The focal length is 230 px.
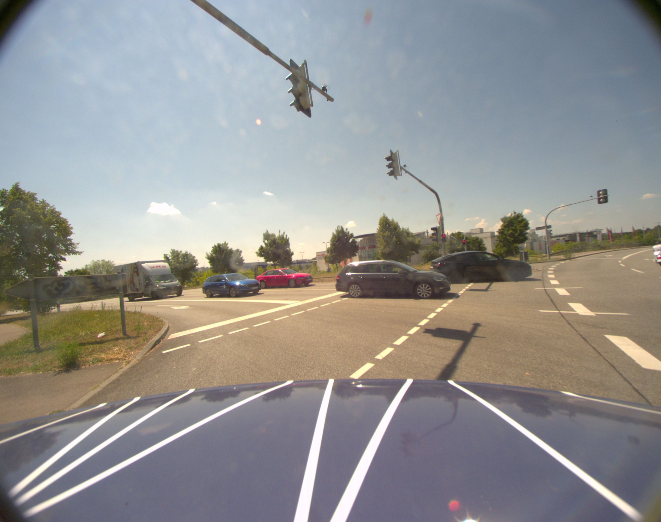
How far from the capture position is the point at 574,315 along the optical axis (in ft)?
19.6

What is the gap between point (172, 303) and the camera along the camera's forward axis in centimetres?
1555

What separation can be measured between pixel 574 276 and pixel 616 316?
11.1 meters

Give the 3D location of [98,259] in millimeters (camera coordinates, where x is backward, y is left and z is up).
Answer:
(-56949, 57374, 924)

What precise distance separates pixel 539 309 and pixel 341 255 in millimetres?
34811

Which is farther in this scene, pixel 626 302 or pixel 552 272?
pixel 552 272

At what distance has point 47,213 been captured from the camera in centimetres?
1534

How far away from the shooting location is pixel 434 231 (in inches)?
628

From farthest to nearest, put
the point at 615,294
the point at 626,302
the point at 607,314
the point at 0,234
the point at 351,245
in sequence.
the point at 351,245 → the point at 0,234 → the point at 615,294 → the point at 626,302 → the point at 607,314

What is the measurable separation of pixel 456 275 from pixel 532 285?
3.39m

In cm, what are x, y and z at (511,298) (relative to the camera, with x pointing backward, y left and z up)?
(-849, -657, -128)

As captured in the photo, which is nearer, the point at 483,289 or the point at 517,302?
the point at 517,302

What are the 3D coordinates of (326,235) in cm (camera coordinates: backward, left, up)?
(-4151, 97, 497)

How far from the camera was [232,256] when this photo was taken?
46283mm

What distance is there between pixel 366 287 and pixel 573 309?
609 centimetres

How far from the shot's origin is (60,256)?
1639cm

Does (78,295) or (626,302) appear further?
(626,302)

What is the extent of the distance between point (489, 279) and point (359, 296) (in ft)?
23.0

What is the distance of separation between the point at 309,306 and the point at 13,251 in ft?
63.9

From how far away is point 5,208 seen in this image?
14.7 metres

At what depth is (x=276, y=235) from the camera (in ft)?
133

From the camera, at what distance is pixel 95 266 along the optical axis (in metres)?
56.9

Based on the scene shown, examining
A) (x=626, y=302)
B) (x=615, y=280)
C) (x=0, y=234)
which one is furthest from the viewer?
(x=0, y=234)
